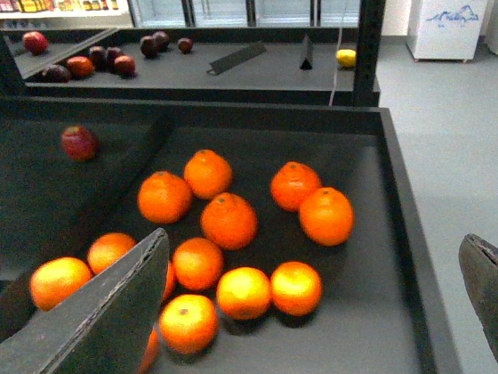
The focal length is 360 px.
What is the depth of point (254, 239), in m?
0.643
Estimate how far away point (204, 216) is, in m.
0.605
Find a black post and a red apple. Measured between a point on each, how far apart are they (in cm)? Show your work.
Black post: at (369, 27), depth ≈ 84.3 cm
Red apple: at (78, 143), depth ≈ 83.7 cm
Difference in the image plane ≈ 74.7 cm
Depth difference = 84.3 - 83.7 = 0.6 cm
Distance = √(difference in the image plane² + depth difference²) = √(74.7² + 0.6²) = 74.7 cm
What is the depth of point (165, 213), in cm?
65.4
